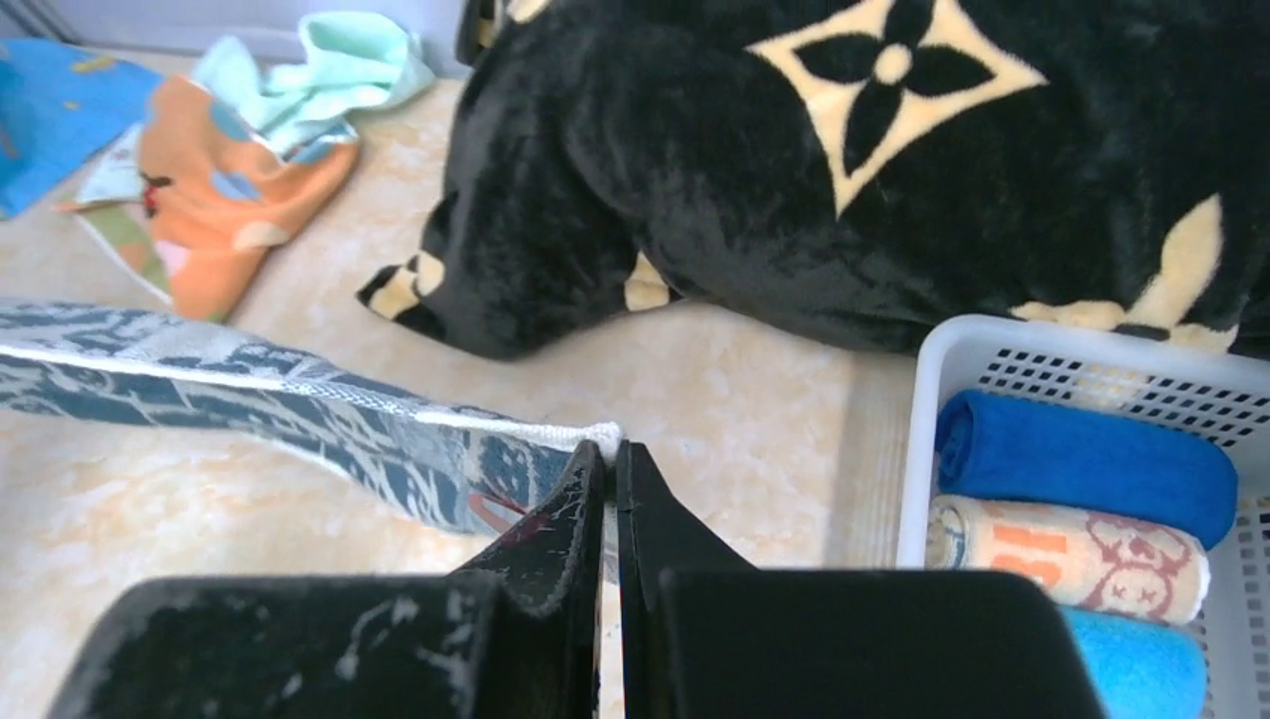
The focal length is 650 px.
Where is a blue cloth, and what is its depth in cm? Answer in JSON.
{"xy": [1025, 450], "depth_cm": 38.7}
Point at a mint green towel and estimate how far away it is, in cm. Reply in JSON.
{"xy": [363, 71], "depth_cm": 63.8}
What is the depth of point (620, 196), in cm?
42.4
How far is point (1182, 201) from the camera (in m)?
0.334
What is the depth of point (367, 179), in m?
0.620
